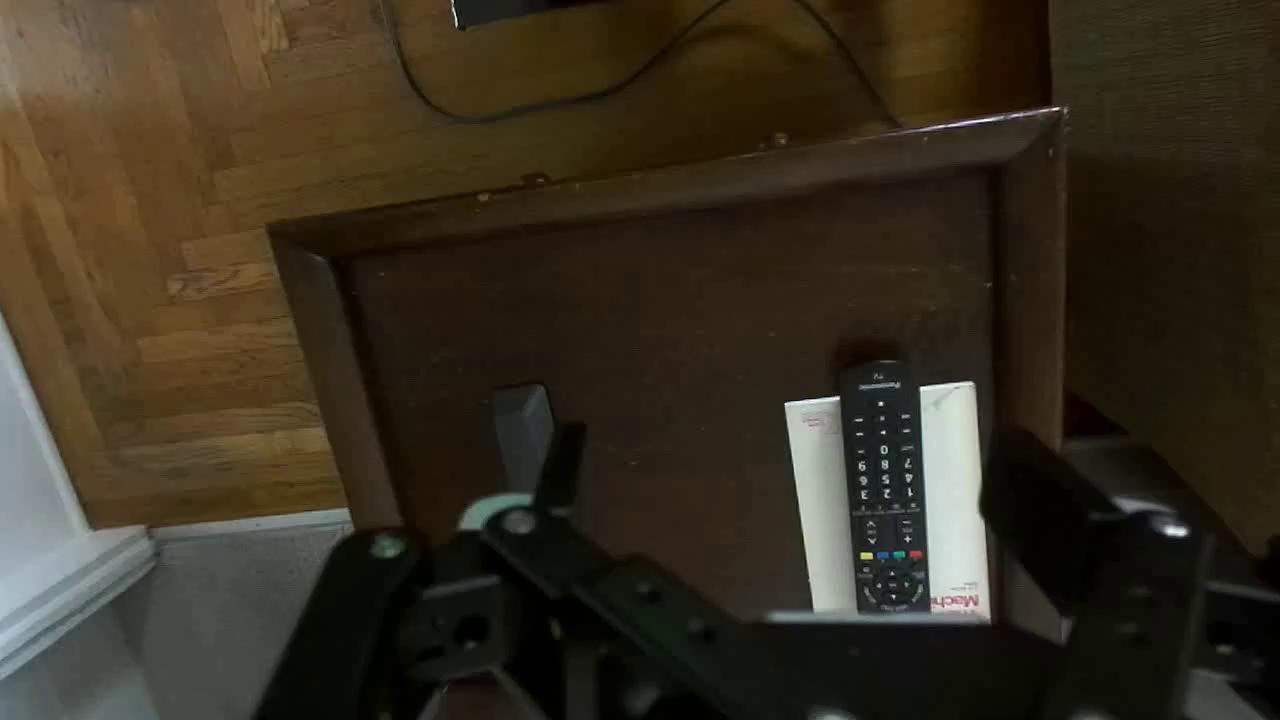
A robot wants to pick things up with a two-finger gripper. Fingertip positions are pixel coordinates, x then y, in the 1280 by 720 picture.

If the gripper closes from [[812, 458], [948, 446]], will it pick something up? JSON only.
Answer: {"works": true}

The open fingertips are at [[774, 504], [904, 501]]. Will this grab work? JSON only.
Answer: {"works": false, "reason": "finger_hits_object"}

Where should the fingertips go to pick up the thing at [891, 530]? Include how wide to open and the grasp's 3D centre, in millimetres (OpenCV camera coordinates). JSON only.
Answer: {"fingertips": [[829, 476], [932, 469]], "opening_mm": 68, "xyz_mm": [163, 75, 506]}

